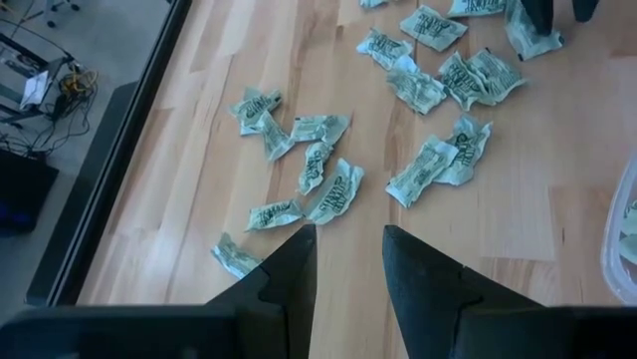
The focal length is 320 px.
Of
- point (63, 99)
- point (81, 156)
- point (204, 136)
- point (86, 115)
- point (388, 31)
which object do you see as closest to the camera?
point (388, 31)

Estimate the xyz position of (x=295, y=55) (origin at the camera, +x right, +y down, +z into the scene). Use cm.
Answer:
(-2.9, -14.1, 35.8)

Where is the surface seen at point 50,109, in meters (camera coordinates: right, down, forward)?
(-2.070, -0.559, 2.432)

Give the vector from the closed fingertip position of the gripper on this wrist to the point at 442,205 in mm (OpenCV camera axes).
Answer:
(76, -2, 120)

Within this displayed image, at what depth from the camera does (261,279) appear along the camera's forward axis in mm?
68

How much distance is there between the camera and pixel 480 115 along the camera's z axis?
0.800 feet

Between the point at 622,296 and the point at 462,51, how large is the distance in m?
0.204

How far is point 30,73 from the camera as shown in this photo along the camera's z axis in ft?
8.273

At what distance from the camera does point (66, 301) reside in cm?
35.0

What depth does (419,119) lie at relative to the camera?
264mm

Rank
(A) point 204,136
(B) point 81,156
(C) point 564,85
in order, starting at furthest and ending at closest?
1. (B) point 81,156
2. (A) point 204,136
3. (C) point 564,85

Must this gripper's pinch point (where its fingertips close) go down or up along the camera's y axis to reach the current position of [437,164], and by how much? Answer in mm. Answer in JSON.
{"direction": "up", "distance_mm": 32}

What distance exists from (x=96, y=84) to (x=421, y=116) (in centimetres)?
283.2

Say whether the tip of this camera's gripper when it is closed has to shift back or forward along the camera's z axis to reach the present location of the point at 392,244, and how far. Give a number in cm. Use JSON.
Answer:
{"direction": "back", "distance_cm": 1.7}

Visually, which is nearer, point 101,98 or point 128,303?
point 128,303

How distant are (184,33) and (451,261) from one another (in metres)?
0.529

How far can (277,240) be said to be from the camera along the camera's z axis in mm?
276

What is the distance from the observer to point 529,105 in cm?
23.1

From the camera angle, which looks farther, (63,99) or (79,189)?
(63,99)

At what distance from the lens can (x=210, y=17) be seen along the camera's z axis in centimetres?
46.8

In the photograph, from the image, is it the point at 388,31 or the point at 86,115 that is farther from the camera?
the point at 86,115

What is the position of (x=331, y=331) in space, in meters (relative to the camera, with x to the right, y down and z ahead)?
(0.007, 0.106, 0.228)

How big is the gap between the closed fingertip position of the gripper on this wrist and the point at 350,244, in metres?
0.141

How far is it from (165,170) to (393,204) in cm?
27.4

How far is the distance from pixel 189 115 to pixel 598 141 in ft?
1.303

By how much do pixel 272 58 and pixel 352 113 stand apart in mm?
142

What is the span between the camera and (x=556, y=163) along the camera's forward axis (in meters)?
0.210
